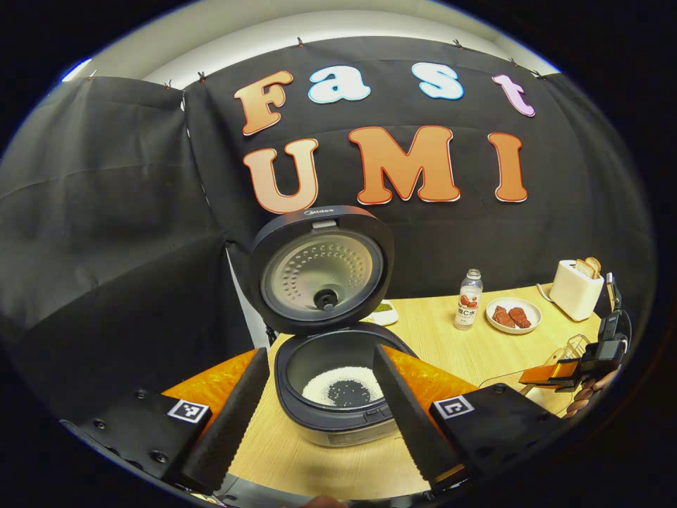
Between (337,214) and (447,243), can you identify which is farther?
(447,243)

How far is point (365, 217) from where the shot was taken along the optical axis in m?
0.306

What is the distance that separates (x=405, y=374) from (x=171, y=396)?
121 millimetres

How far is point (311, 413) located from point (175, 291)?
0.705m

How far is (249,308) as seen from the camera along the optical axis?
41.90 inches

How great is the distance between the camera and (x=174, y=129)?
682 millimetres

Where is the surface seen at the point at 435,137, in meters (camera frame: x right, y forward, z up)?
(0.344, 0.623, 0.444)

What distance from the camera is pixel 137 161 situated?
0.509 m

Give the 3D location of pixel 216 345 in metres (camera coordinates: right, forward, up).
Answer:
(-0.526, 0.806, -0.460)

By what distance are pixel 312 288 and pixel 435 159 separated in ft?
2.073

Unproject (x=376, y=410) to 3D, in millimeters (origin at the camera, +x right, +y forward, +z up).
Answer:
(57, 222, -228)

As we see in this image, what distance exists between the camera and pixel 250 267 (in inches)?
12.06

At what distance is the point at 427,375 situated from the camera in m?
0.099

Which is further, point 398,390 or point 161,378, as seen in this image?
point 161,378

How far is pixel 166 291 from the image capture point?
1.997 ft

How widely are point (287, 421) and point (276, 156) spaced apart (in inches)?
37.64

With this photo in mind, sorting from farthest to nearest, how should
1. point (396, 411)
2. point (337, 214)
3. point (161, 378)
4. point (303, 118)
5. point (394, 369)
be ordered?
point (303, 118)
point (161, 378)
point (337, 214)
point (394, 369)
point (396, 411)

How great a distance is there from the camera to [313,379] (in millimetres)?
387

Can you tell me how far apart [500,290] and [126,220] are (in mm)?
1388

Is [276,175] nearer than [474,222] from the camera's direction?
No

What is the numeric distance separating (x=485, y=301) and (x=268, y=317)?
2.436 ft

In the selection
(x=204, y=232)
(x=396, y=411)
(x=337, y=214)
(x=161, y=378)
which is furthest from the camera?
(x=204, y=232)

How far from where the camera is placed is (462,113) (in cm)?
55.5
